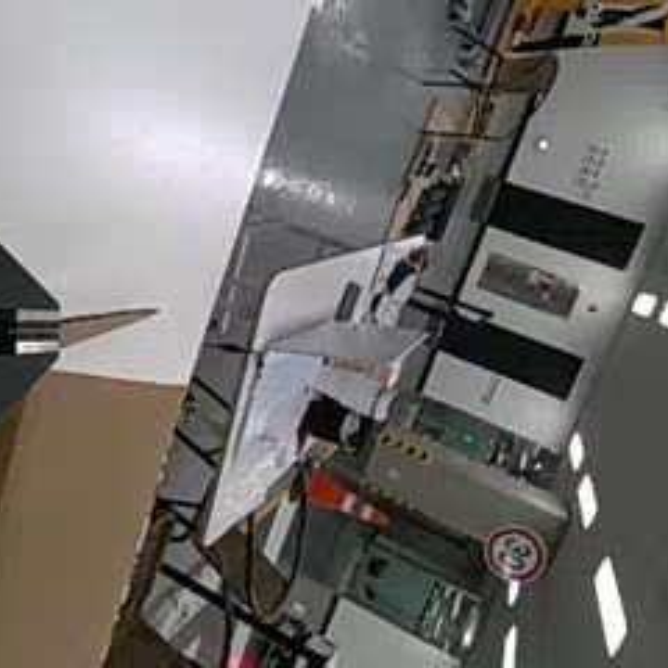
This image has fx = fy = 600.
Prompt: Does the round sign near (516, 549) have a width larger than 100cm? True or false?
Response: False.

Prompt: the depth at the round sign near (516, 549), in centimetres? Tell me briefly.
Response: In this image, the depth of the round sign near (516, 549) is roughly 463.6cm.

